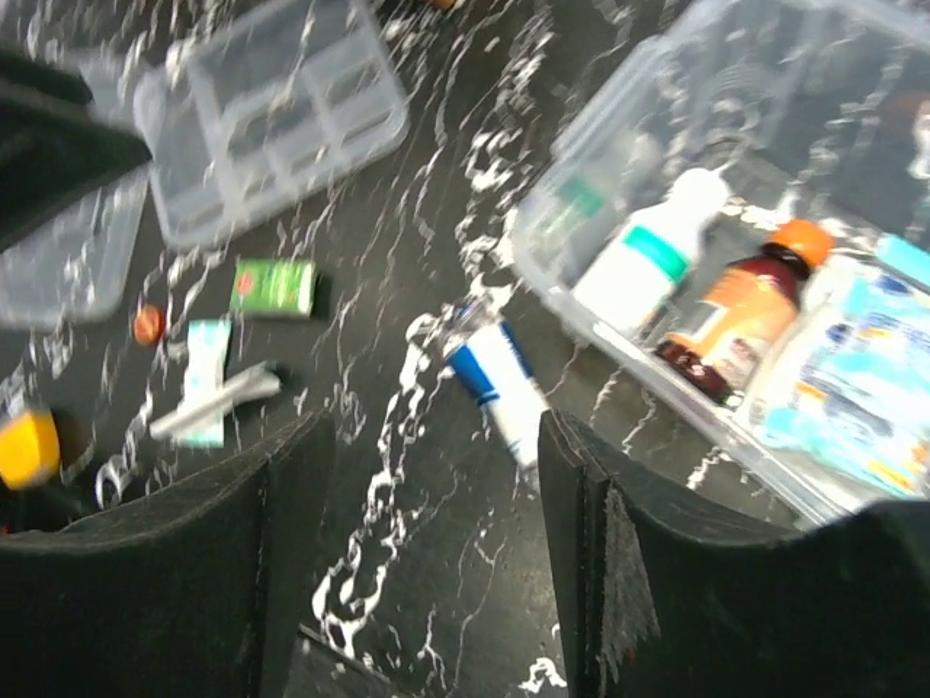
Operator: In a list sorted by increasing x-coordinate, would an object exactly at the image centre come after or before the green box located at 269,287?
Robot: after
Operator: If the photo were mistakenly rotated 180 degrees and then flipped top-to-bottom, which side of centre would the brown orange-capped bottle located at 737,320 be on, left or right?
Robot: left
